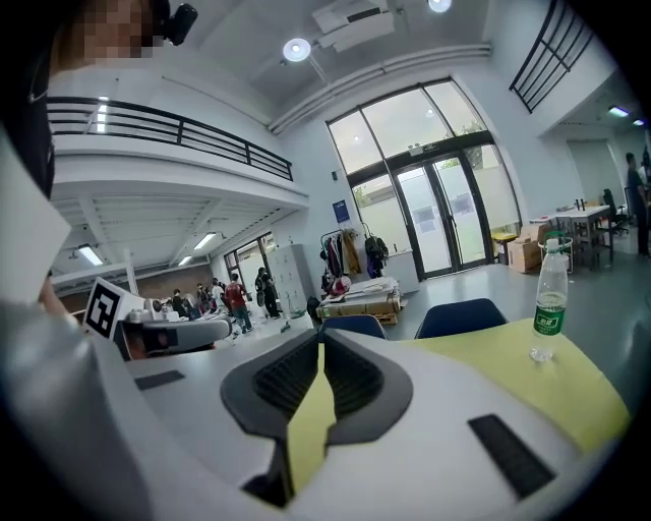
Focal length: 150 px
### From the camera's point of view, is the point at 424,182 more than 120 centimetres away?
yes

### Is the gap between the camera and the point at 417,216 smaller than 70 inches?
no

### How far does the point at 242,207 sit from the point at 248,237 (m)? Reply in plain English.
A straight line from the point at 248,237 to the point at 242,207 would be 1.967 metres long.

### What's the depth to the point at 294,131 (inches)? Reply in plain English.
The point at 294,131 has a depth from the camera of 138.5 inches.

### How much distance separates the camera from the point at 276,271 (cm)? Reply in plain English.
The point at 276,271 appears at a camera distance of 384.5 centimetres.

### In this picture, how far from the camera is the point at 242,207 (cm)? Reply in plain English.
The camera is separated from the point at 242,207 by 311.2 centimetres.

